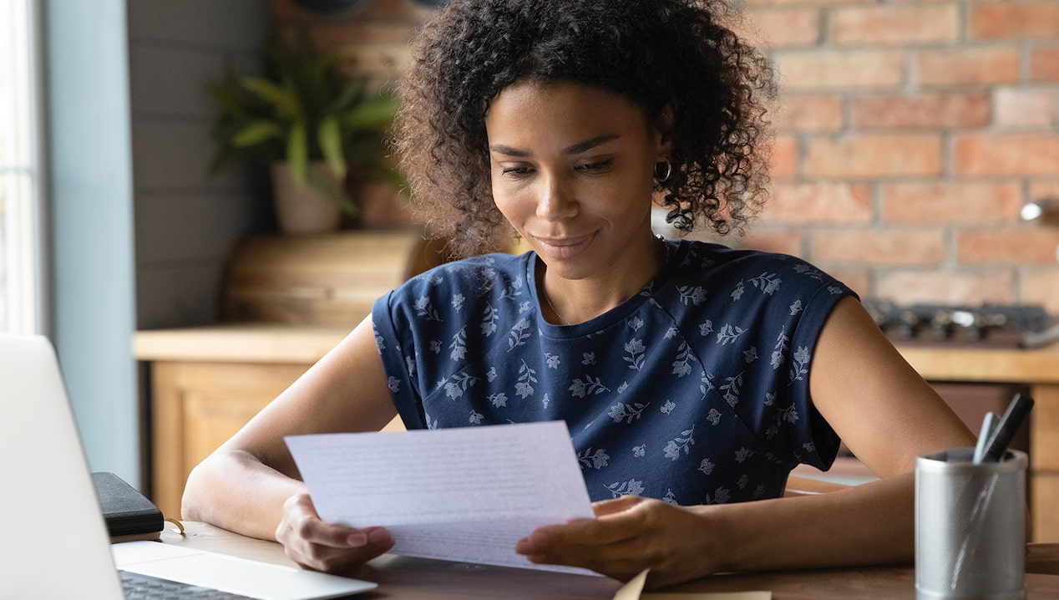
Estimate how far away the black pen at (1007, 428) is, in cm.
93.2
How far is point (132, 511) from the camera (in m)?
1.302
